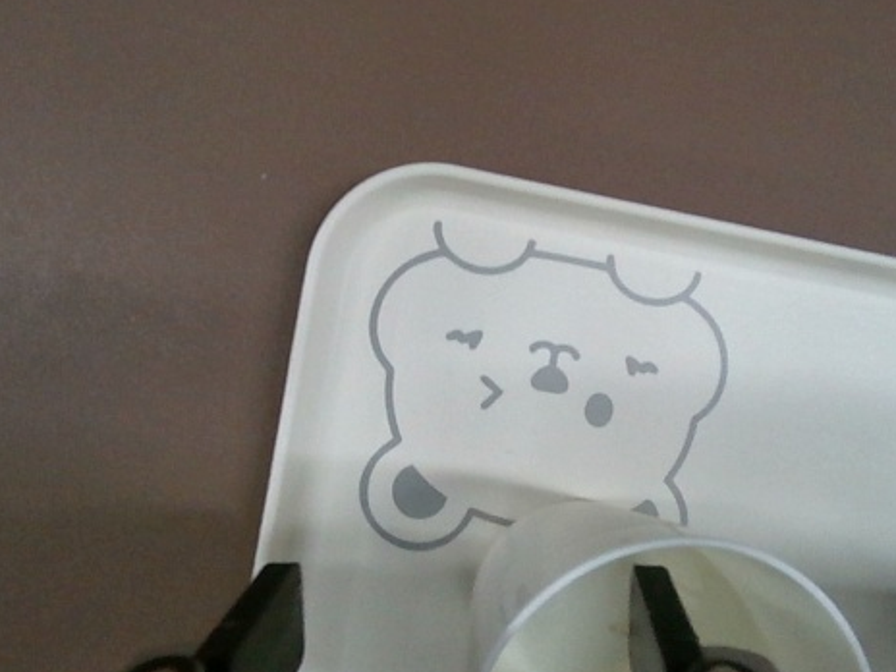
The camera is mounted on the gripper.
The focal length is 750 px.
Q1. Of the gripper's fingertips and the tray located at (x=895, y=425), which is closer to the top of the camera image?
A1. the tray located at (x=895, y=425)

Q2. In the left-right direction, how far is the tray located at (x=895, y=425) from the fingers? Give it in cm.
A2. 12.6 cm to the right

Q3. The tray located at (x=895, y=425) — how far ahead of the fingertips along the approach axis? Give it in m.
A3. approximately 0.064 m

